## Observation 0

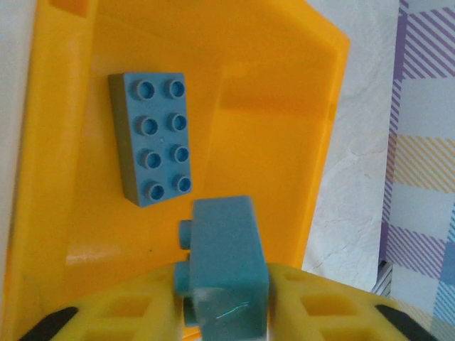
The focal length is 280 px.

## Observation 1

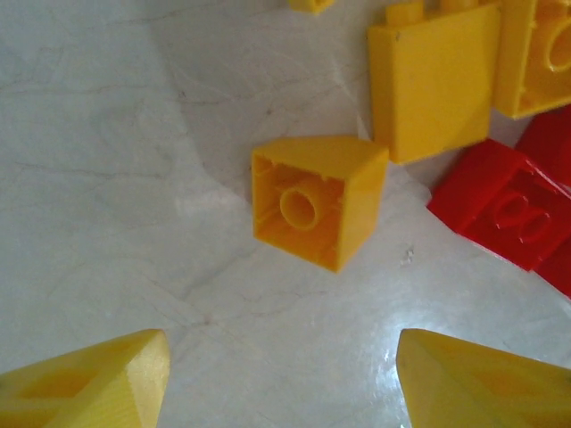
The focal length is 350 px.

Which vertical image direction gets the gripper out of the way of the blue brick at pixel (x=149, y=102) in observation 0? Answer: down
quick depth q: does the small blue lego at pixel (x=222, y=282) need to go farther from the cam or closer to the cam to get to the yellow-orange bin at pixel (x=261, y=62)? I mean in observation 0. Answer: farther
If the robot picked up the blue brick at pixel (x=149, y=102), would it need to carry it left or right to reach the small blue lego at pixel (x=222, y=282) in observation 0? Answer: right
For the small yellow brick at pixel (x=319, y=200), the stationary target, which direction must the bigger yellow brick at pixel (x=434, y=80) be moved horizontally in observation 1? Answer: left
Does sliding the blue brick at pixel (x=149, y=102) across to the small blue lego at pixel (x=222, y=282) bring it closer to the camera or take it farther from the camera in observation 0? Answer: closer
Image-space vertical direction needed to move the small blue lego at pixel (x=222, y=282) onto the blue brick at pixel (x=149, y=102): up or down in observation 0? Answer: up
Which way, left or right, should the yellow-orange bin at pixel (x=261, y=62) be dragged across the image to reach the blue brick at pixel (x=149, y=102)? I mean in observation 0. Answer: left
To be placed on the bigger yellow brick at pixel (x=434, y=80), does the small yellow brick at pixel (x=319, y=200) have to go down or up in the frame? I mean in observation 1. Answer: up
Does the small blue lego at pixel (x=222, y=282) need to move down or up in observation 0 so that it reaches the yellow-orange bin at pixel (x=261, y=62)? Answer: up
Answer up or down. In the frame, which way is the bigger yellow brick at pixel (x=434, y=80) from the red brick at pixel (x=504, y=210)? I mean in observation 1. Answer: up
